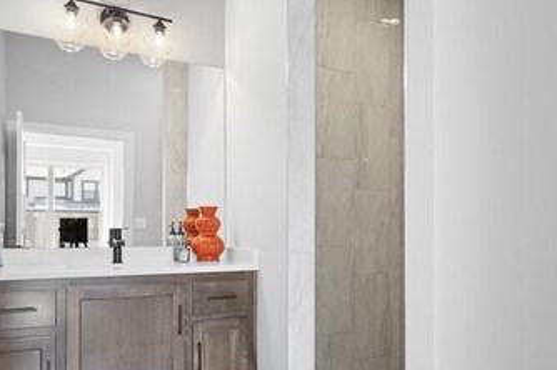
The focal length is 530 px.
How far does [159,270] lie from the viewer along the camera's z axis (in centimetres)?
244

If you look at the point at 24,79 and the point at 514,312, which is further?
the point at 24,79

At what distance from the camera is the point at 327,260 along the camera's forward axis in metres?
3.31

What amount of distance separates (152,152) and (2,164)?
0.68m

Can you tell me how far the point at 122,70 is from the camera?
9.85ft

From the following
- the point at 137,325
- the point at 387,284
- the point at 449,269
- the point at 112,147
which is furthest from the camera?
the point at 387,284

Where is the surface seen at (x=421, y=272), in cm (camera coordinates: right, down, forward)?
(40, 25, 143)

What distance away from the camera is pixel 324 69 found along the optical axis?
11.0 ft

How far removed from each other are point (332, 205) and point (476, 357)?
1968 mm

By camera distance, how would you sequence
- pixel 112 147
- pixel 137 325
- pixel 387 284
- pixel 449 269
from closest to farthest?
pixel 449 269, pixel 137 325, pixel 112 147, pixel 387 284

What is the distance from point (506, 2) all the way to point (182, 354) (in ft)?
6.49

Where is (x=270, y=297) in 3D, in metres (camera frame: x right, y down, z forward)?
(-0.03, 0.54, 2.48)

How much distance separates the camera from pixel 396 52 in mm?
3622

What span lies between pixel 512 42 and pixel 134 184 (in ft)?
6.82

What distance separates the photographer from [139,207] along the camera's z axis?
2951 millimetres

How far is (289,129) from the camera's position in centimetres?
235

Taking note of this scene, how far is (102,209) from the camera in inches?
113

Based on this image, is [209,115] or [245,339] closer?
[245,339]

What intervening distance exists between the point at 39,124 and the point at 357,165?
1.80 meters

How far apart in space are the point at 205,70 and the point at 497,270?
217cm

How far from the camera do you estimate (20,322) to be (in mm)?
2236

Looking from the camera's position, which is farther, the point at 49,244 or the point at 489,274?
the point at 49,244

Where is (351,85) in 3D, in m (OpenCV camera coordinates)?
(0.49, -0.64, 3.44)
